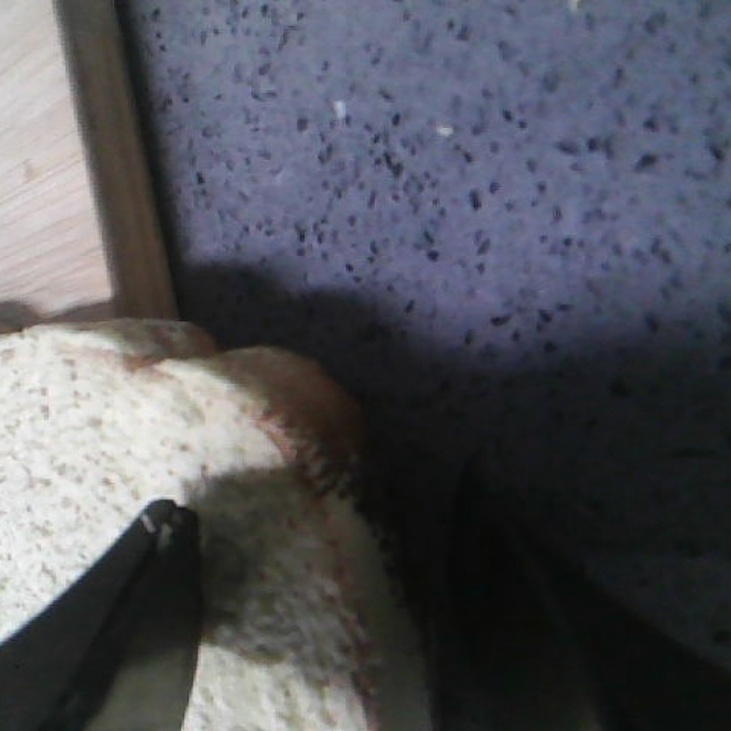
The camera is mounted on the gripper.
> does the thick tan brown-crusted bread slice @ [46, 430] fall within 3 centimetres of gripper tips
no
